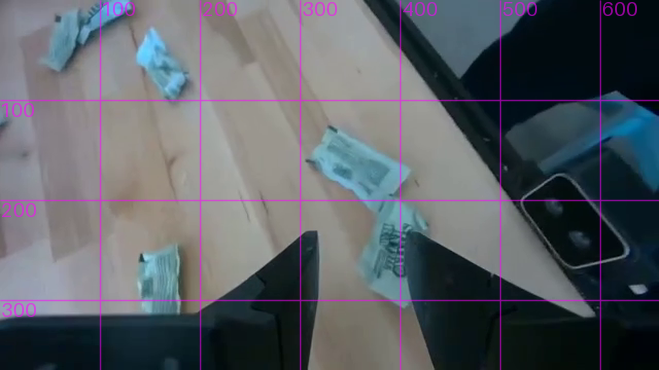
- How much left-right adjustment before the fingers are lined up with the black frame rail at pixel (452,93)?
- Right by 70 mm.
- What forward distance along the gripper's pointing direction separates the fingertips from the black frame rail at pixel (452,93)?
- 135 mm.
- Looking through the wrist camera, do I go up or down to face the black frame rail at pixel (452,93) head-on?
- Up.
